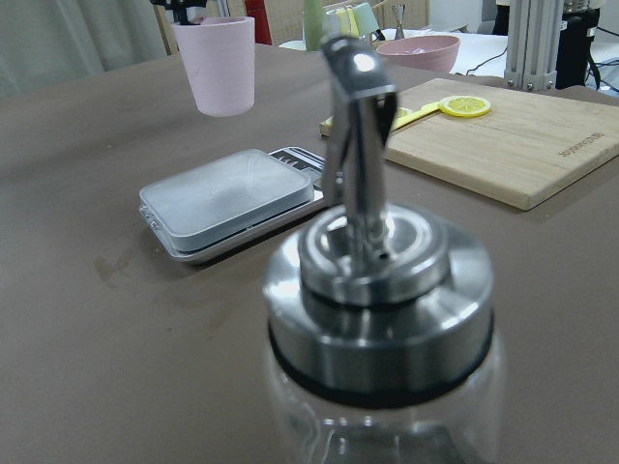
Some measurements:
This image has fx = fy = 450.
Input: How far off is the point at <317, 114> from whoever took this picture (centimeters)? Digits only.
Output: 72.1
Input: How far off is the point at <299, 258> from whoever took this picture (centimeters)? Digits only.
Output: 9.8
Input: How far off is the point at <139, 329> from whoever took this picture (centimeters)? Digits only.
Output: 34.6
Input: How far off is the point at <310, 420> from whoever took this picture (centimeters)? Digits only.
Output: 10.3
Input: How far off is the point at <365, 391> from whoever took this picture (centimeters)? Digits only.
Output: 8.6
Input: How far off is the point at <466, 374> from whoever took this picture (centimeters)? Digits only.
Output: 9.0
